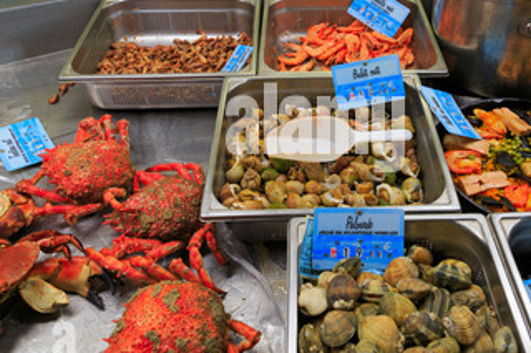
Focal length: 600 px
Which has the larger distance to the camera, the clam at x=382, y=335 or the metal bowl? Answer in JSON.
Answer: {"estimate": "metal bowl"}
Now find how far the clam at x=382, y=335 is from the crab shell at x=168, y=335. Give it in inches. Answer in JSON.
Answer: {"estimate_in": 9.6}
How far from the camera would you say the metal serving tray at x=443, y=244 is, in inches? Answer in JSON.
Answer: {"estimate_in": 31.0}
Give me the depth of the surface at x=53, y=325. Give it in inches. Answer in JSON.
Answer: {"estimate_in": 30.9}
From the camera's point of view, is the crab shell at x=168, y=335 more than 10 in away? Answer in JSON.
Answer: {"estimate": true}
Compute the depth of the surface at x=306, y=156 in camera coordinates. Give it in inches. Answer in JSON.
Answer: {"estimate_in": 36.2}
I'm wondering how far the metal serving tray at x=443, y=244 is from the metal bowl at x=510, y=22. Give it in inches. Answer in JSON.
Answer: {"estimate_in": 15.7}
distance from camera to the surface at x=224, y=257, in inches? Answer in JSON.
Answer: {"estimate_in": 33.8}
